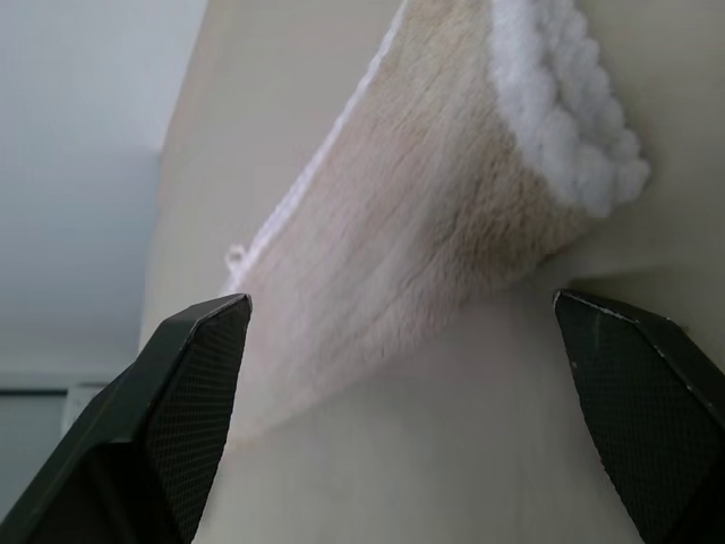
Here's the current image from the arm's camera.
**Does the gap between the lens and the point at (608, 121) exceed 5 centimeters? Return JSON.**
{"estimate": true}

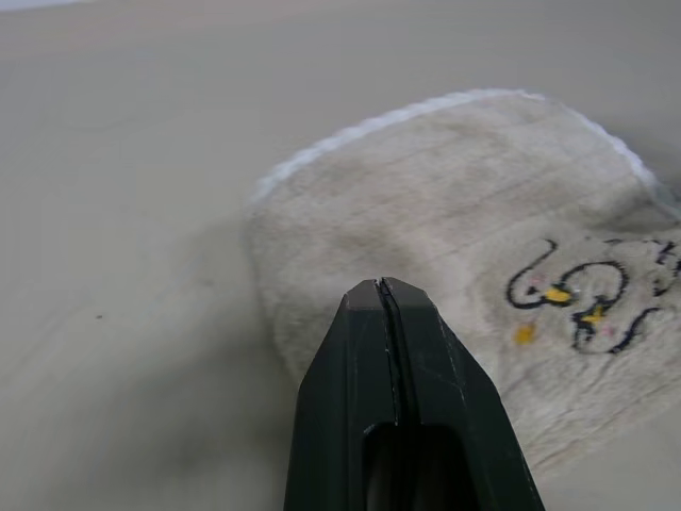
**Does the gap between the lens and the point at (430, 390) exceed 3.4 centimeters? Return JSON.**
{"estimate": true}

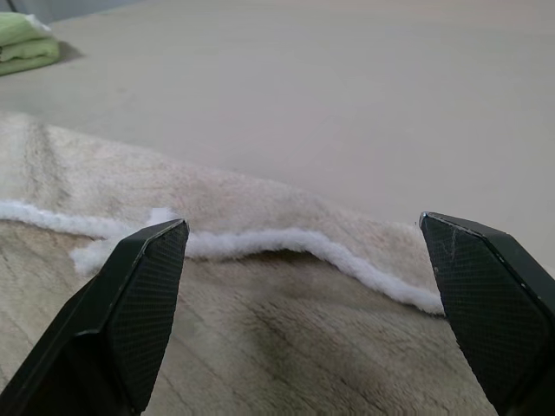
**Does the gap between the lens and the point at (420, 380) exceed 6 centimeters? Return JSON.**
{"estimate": true}

